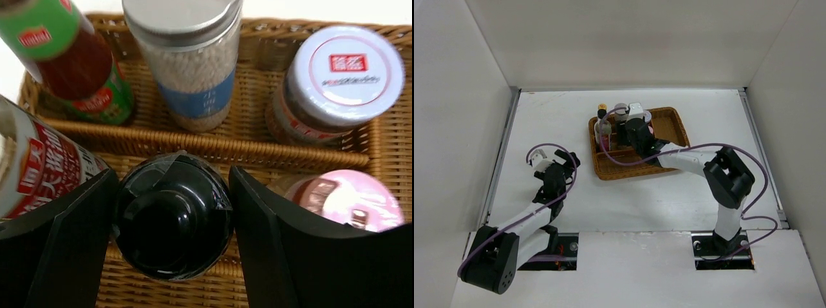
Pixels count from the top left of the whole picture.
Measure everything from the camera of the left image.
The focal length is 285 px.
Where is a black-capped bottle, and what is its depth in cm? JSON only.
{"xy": [172, 214], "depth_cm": 10.2}
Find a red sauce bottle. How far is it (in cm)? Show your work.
Location: (73, 56)
Edges: (19, 59), (78, 10)
Apparent span = √((78 − 19)² + (59 − 10)²) = 77 px
Physical span ≈ 4.1 cm
Distance from the camera = focal length × physical span ÷ apparent span = 285 × 4.1 ÷ 77 = 15.2 cm
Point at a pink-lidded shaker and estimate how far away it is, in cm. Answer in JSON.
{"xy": [343, 200], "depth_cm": 13.3}
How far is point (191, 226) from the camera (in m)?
0.102
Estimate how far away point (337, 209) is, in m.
0.132
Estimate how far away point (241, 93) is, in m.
0.266
